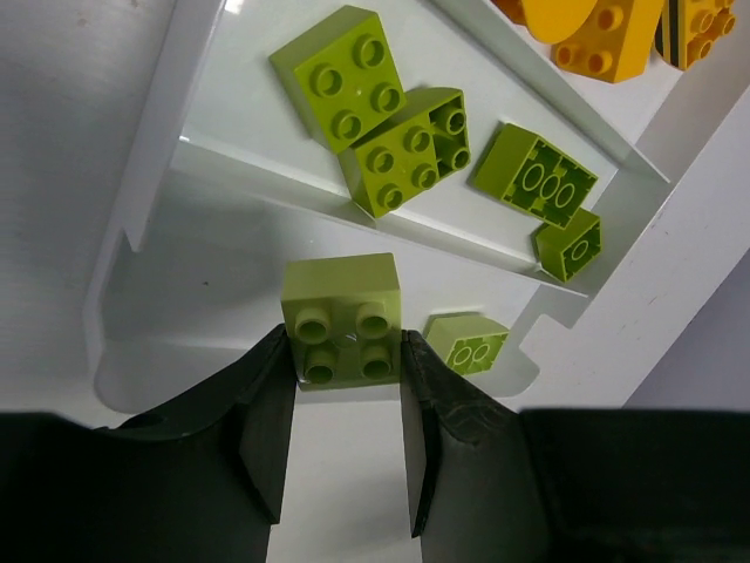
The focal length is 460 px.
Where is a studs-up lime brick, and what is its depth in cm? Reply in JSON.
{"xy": [336, 73], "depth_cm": 13.7}
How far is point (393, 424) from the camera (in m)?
0.315
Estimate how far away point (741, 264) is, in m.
0.579
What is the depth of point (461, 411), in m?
0.080
